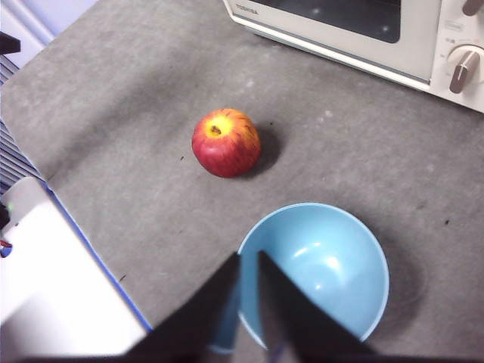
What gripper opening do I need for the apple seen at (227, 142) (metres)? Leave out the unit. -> 0.071
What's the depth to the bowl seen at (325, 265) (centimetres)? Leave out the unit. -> 31.7
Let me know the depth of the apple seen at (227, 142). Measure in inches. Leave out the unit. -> 13.8
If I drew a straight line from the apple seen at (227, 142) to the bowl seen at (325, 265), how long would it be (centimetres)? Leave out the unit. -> 15.4
